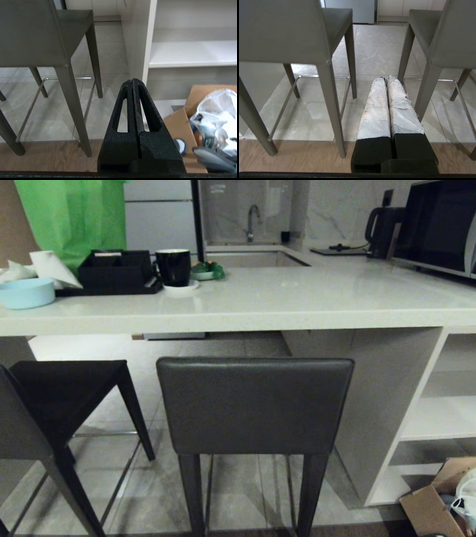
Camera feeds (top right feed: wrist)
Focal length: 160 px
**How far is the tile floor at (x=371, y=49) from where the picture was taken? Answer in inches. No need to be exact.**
Approximately 66 in.

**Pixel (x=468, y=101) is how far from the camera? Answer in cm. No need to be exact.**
Approximately 106 cm.

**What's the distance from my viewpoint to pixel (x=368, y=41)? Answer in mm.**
Approximately 1808 mm.

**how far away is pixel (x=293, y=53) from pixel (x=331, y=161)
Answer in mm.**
Approximately 578 mm.

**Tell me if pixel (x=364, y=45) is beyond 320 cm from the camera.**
No.

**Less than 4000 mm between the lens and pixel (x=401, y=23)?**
Yes.

